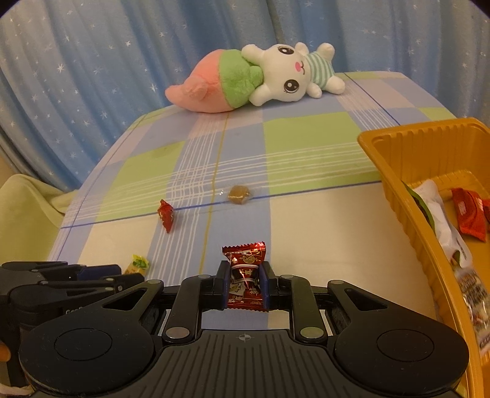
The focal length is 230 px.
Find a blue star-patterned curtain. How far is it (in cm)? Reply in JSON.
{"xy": [91, 76], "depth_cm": 56.0}
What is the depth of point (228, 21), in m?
0.503
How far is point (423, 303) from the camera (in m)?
0.138
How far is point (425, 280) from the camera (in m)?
0.148
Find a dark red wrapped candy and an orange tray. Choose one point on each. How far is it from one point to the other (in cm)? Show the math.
Dark red wrapped candy: pixel (245, 275), depth: about 13.9 cm
Orange tray: pixel (398, 196), depth: about 14.0 cm
Difference across the image: about 12.2 cm
Depth difference = 14.0 - 13.9 = 0.1 cm
Straight-line distance = sqrt(difference across the image^2 + depth difference^2) = sqrt(12.2^2 + 0.1^2) = 12.2 cm
